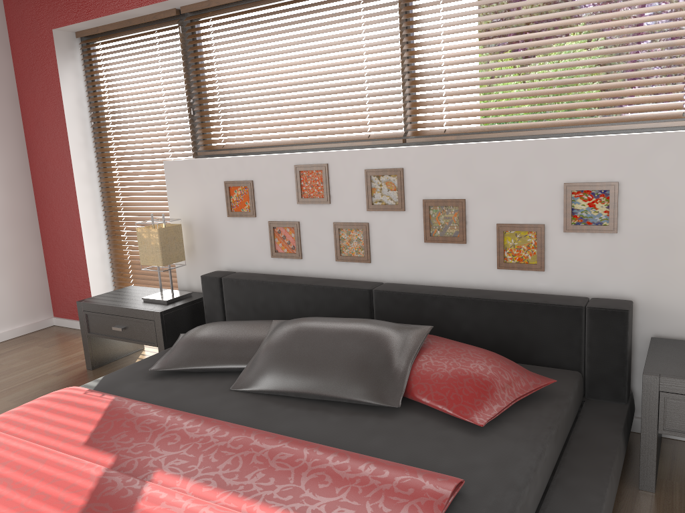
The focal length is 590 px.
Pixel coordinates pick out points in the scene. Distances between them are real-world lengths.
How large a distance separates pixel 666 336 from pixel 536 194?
2.45 feet

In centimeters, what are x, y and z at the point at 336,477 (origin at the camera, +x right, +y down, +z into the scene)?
(-2, 60, 161)

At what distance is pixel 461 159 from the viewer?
8.50 feet

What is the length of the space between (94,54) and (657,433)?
404 cm

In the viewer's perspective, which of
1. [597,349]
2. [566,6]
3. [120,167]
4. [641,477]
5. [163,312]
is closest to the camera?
[641,477]

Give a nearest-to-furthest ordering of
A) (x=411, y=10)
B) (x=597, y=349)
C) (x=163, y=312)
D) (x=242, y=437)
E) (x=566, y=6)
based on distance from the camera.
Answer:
(x=242, y=437), (x=597, y=349), (x=566, y=6), (x=411, y=10), (x=163, y=312)

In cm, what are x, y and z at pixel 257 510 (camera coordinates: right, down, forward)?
(-22, 64, 150)

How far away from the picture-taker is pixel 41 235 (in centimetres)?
446

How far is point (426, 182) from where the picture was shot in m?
2.69

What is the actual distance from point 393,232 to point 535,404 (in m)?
1.09

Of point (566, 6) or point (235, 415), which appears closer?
point (235, 415)

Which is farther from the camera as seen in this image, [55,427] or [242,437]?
[55,427]

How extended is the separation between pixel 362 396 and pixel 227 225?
162 cm

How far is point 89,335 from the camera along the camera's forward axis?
137 inches

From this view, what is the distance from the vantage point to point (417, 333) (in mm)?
2283

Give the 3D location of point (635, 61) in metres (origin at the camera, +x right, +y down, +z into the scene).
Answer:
(1.22, -0.81, 2.48)

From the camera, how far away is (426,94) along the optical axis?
291 cm

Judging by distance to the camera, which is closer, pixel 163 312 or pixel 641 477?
pixel 641 477

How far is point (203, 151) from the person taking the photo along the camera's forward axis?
3.75 m

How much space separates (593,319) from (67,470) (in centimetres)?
187

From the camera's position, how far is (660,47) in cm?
236

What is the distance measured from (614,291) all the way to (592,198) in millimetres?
384

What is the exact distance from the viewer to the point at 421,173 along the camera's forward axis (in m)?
2.70
